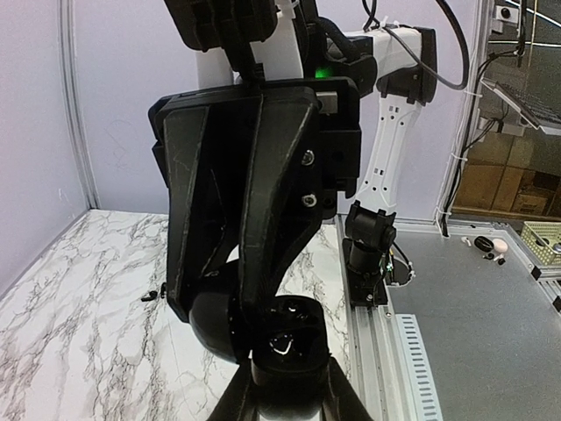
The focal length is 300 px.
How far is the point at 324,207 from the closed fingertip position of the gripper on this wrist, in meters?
0.08

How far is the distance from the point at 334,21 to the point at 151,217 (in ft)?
2.11

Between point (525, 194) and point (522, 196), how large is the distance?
3.8 centimetres

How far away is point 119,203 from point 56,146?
0.26 m

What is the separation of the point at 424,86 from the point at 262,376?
0.44 meters

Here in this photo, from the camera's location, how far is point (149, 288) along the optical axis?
501 millimetres

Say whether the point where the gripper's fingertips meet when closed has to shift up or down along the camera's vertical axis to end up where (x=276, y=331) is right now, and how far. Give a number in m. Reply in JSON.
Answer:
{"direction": "up", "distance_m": 0.017}

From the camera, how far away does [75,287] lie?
18.92 inches

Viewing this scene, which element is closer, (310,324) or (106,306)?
(310,324)

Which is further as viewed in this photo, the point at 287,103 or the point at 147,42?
the point at 147,42

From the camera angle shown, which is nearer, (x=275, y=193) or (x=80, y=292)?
(x=275, y=193)

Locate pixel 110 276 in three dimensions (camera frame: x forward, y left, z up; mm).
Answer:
(518, 355, -121)

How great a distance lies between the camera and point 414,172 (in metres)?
0.68

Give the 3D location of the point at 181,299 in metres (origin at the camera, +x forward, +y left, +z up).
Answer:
(0.079, 0.030, -0.024)

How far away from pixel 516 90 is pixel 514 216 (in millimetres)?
2757

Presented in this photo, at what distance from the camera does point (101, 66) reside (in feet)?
1.97

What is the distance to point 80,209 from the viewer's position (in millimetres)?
739

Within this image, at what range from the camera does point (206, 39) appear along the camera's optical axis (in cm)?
9.2

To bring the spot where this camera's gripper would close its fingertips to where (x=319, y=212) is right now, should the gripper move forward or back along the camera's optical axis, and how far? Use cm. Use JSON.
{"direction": "forward", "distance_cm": 3.6}

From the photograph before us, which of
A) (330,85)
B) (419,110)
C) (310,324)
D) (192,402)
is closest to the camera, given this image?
(310,324)

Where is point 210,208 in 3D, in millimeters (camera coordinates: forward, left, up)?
(111, 29, 3)

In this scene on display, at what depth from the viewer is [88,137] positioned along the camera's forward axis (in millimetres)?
701

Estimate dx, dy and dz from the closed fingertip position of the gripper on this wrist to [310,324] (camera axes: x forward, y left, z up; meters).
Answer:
(0.000, -0.007, 0.017)

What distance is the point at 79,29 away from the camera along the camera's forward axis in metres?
0.55

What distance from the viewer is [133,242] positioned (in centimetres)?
62.3

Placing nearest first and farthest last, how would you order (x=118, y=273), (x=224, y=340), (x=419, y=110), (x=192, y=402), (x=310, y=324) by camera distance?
(x=224, y=340), (x=310, y=324), (x=192, y=402), (x=419, y=110), (x=118, y=273)

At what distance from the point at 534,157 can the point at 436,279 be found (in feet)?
9.00
